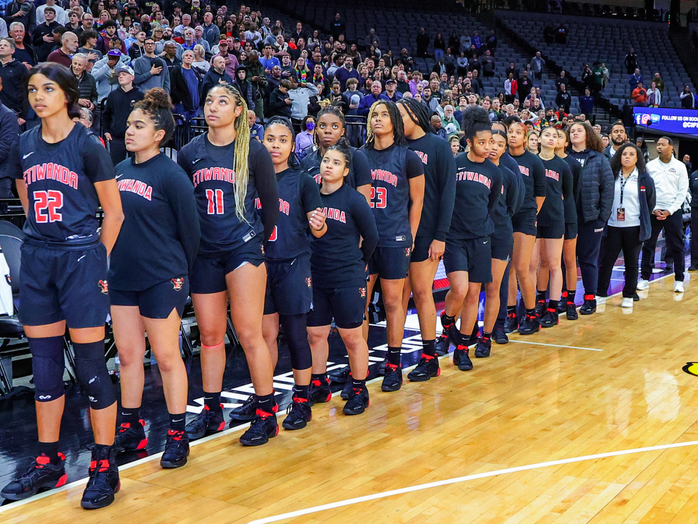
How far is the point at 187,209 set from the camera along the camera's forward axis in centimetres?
373

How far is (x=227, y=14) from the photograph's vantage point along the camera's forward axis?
620 inches

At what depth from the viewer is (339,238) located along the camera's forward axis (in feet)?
15.3

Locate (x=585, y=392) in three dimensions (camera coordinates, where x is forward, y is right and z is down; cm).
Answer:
(532, 156, 86)

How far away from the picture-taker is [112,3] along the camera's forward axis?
1161cm

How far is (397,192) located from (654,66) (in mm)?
25815

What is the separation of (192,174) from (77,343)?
1.08m

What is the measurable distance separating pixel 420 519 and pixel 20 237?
378 centimetres

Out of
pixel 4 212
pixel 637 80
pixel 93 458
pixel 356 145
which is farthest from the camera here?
pixel 637 80

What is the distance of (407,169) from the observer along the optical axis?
5110mm

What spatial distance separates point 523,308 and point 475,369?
2.52 m

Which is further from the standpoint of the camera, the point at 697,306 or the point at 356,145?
the point at 356,145

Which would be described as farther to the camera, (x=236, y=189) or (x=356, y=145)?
(x=356, y=145)

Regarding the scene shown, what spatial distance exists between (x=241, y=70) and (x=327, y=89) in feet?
12.9

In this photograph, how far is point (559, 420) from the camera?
185 inches

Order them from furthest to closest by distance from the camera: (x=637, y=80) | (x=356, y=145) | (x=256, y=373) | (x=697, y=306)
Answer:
(x=637, y=80) → (x=356, y=145) → (x=697, y=306) → (x=256, y=373)

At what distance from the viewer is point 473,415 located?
4.78 metres

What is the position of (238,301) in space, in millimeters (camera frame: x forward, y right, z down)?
(4111, -563, 199)

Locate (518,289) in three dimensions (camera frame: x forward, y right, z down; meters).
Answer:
(8.96, 1.89, 0.31)

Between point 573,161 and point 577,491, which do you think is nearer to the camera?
point 577,491

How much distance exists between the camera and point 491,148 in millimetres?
5932

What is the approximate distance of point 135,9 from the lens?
12290mm

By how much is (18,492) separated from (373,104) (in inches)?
118
